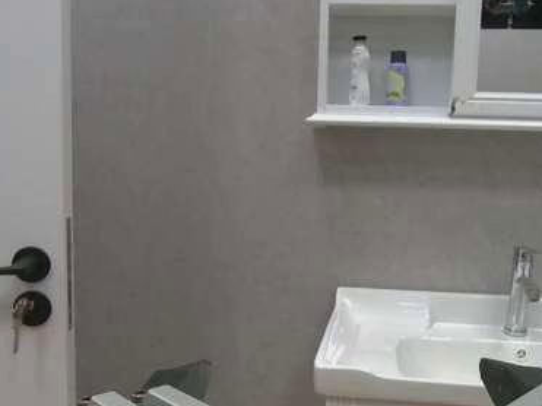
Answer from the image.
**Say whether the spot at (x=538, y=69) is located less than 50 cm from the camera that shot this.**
no

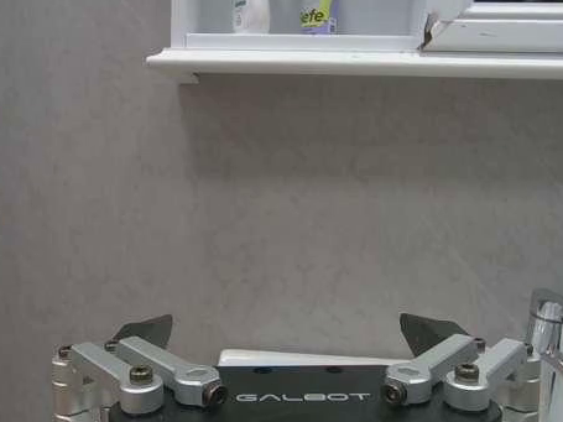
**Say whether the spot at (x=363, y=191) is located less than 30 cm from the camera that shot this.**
no

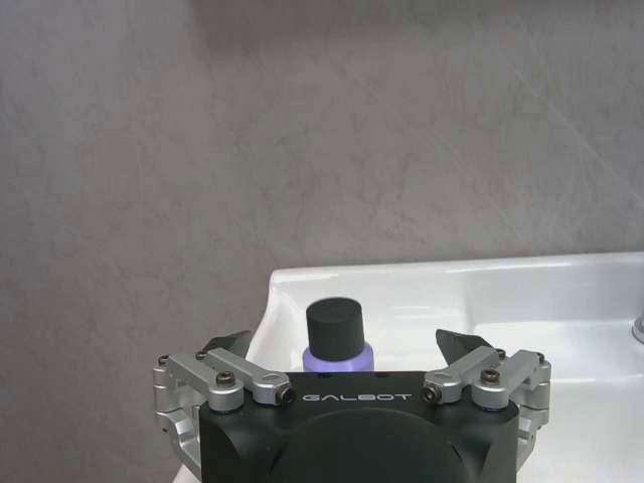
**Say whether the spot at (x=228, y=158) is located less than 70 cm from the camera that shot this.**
yes

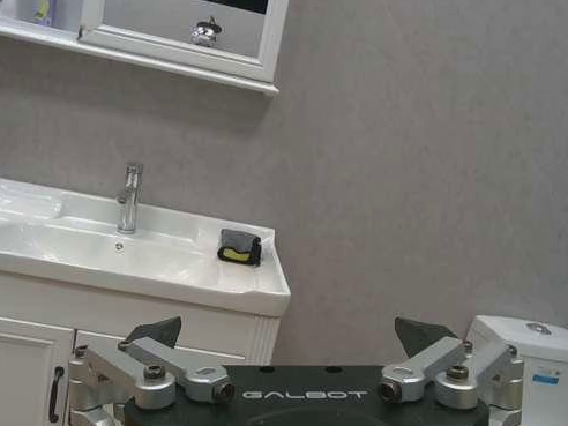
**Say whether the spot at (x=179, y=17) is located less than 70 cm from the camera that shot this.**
no

